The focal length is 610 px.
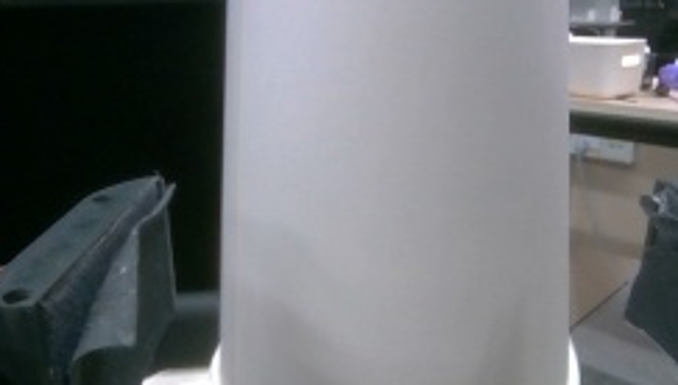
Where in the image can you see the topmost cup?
[397, 152]

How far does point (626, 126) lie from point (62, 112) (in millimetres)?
1062

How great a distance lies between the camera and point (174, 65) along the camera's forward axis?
1.34m

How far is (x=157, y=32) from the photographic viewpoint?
1.30 m

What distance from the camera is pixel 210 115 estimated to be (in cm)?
143.5

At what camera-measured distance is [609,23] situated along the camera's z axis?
3980 millimetres

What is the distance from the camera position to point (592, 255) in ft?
5.08

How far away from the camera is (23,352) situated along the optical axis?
0.07 metres

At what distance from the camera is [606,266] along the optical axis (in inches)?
60.23

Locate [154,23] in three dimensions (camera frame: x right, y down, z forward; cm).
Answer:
(-39.3, -36.2, 129.1)

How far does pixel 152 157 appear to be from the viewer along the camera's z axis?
1353mm

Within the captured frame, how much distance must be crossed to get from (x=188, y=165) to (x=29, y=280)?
4.562 ft

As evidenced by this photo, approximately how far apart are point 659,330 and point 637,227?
1.51 m

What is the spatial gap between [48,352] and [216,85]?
1.41 metres

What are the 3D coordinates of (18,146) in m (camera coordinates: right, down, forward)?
(-0.609, -0.088, 1.159)
